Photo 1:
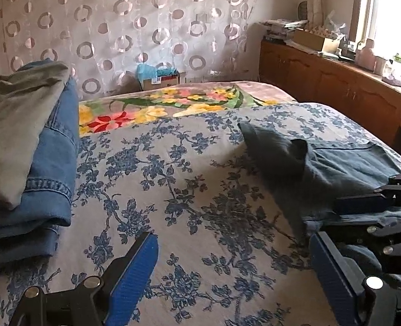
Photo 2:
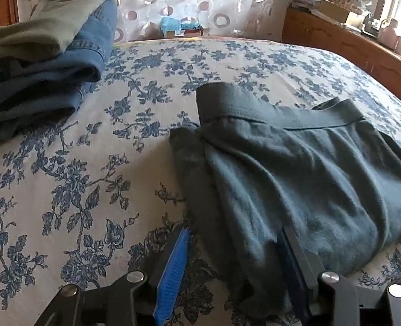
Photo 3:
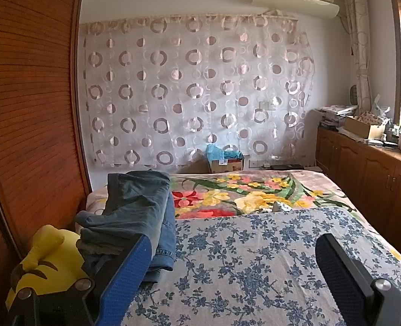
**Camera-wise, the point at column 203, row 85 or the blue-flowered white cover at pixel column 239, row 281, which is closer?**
The blue-flowered white cover at pixel column 239, row 281

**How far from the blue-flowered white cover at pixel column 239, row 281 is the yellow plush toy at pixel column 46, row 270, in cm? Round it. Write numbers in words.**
Forty-eight centimetres

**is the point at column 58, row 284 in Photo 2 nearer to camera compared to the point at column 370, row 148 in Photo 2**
Yes

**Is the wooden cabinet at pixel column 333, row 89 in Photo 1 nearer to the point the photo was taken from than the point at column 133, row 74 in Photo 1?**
Yes

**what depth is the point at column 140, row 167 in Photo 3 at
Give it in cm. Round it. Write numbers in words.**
Two hundred sixteen centimetres

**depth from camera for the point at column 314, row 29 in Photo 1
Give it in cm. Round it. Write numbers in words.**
One hundred fifty-one centimetres

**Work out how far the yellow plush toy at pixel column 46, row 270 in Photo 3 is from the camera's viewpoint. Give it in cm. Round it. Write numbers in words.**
Forty-six centimetres

